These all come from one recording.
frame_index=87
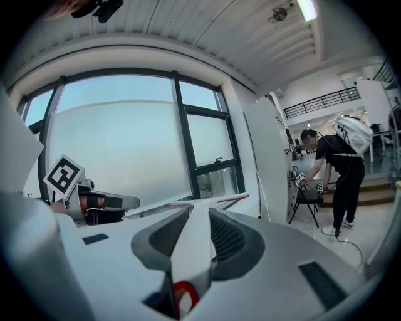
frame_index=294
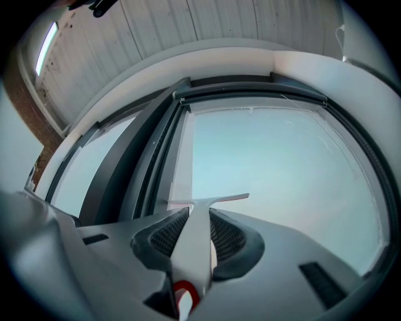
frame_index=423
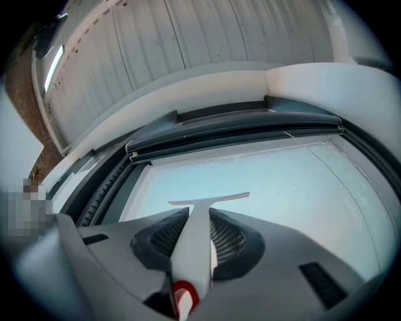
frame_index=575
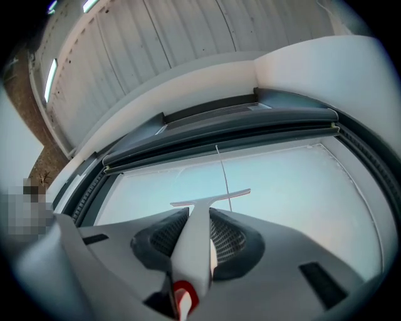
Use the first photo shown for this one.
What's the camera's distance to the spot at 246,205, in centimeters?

about 133.4 centimetres

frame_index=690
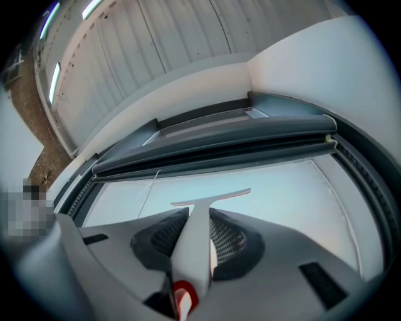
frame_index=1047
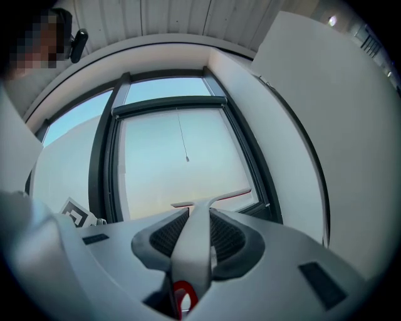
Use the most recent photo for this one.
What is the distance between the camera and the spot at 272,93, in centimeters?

about 34.9 centimetres

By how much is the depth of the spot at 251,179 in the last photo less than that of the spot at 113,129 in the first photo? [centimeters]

22.4 centimetres

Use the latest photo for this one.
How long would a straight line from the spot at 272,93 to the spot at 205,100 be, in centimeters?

about 42.6 centimetres

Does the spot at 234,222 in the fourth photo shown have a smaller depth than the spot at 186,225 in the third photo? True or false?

true

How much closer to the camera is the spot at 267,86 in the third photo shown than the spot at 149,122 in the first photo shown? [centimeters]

32.1 centimetres

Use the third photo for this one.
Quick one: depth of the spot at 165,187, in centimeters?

about 24.5 centimetres

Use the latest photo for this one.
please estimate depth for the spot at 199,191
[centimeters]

about 49.7 centimetres

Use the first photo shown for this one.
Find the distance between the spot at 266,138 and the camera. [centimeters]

about 114.5 centimetres

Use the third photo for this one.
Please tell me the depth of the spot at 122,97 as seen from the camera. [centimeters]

about 95.8 centimetres

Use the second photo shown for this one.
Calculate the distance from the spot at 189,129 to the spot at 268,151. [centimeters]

about 27.1 centimetres

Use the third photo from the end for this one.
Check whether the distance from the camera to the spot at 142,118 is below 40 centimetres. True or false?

false

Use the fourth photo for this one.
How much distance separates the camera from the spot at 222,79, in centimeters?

about 62.3 centimetres

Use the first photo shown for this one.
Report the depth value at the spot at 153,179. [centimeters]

about 94.2 centimetres

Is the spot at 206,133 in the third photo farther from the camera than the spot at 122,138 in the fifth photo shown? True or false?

false

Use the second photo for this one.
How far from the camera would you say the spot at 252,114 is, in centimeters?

about 34.3 centimetres

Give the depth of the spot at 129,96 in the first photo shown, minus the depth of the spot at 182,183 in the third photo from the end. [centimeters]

59.2 centimetres

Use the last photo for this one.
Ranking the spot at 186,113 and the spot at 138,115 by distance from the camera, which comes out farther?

the spot at 186,113

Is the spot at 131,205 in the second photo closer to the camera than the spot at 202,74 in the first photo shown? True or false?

true

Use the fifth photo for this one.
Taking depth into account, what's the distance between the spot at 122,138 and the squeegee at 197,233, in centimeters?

about 149.8 centimetres

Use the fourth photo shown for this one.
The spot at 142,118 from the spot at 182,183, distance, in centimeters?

about 101.4 centimetres

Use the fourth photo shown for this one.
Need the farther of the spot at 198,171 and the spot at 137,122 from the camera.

the spot at 137,122

